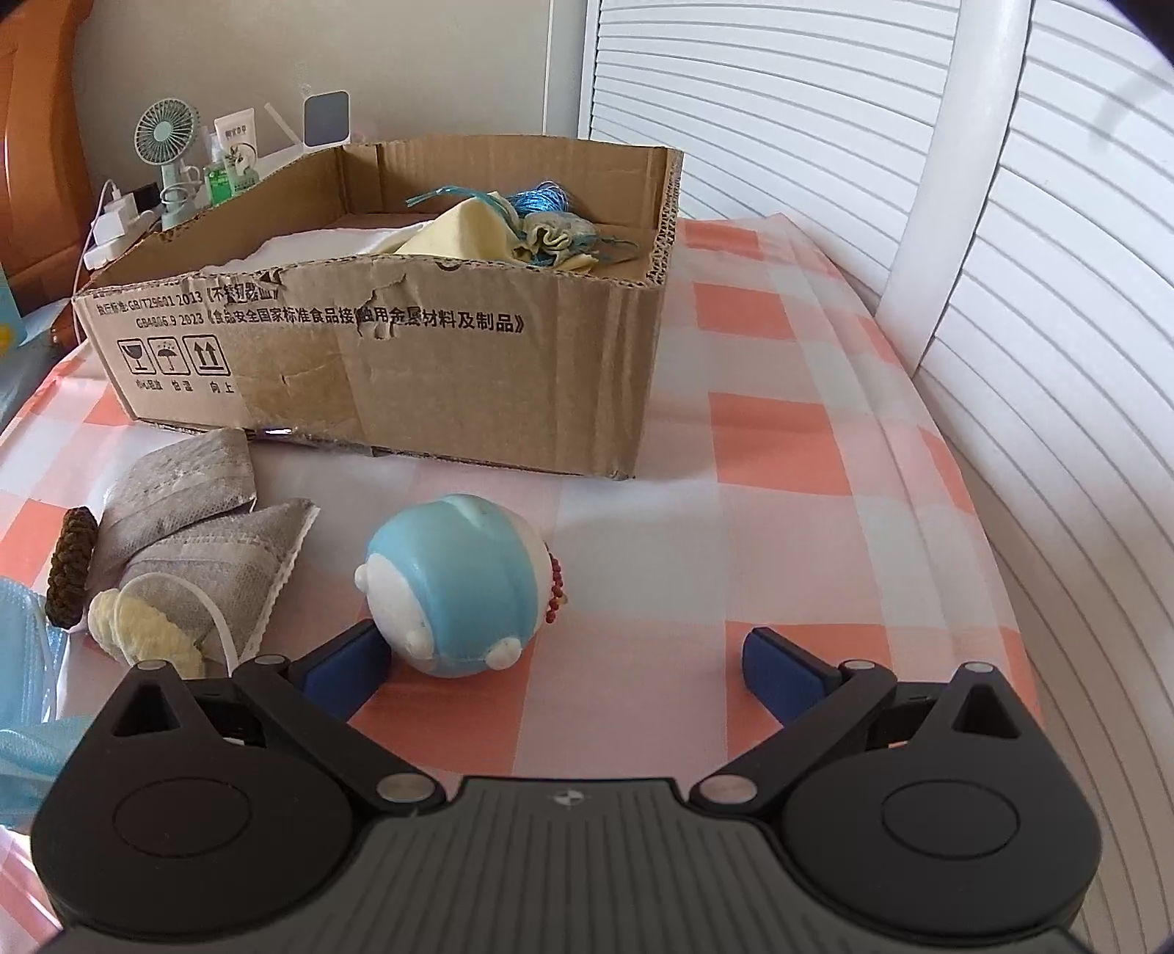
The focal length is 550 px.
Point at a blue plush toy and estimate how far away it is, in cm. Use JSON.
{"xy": [458, 581], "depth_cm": 11.2}
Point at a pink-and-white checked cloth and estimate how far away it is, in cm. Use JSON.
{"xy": [797, 494], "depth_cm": 19.3}
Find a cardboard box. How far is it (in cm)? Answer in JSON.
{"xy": [495, 362], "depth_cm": 15.9}
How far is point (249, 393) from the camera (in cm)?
18.4
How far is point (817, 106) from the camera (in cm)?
34.3
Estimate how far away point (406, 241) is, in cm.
26.7
